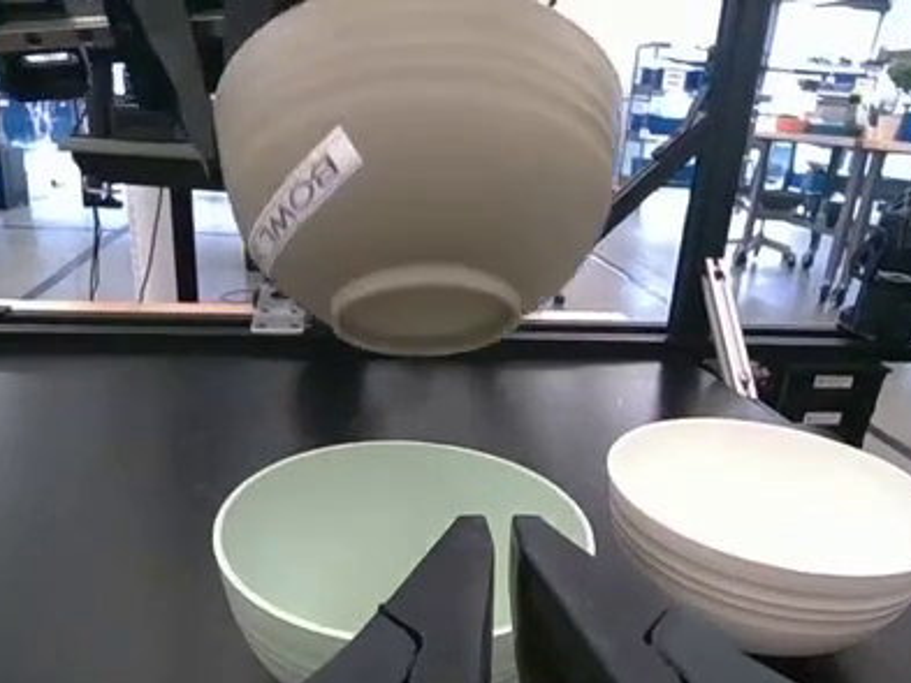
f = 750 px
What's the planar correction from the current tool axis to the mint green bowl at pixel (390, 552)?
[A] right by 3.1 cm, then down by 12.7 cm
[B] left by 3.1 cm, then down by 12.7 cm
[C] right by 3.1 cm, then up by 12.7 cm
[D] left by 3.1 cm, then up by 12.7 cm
B

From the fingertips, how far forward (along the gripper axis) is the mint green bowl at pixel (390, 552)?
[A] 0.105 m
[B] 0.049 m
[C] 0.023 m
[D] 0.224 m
D

